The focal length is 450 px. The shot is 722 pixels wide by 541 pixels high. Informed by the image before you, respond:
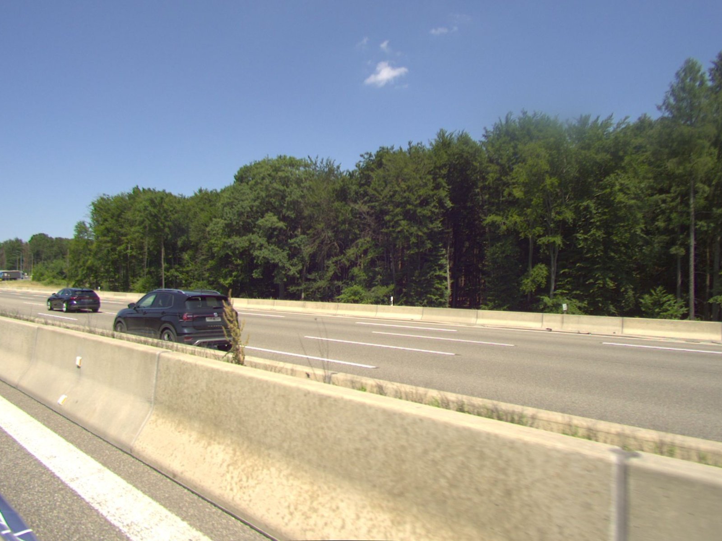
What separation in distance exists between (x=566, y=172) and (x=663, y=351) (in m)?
38.1

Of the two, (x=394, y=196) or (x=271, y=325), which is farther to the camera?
(x=394, y=196)

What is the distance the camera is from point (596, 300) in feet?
158

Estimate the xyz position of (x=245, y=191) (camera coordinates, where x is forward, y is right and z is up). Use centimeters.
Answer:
(6637, -1723, 1148)

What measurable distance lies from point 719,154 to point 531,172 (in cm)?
1911

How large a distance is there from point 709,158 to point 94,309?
4638 cm

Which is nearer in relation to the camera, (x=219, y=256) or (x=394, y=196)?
(x=394, y=196)

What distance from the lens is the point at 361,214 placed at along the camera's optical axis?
214 ft

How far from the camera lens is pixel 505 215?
167ft

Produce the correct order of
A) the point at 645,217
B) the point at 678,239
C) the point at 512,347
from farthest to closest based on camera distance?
the point at 678,239
the point at 645,217
the point at 512,347

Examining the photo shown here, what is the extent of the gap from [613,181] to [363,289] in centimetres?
3073

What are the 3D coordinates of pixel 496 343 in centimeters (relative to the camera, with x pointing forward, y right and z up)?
(1583, 468, -246)

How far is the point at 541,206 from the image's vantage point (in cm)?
5082

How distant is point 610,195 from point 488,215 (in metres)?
16.6

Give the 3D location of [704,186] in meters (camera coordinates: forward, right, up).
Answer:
(45.72, 33.77, 8.00)

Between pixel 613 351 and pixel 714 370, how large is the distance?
12.9ft

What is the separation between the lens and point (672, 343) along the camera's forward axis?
58.5 ft

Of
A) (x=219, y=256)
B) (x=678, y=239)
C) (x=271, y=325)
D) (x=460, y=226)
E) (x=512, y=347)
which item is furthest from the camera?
(x=219, y=256)

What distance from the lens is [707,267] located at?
57144 millimetres

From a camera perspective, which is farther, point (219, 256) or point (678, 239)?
point (219, 256)

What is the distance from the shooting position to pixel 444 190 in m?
56.7

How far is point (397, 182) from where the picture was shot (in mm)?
59532

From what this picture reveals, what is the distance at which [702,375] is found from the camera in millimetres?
9968
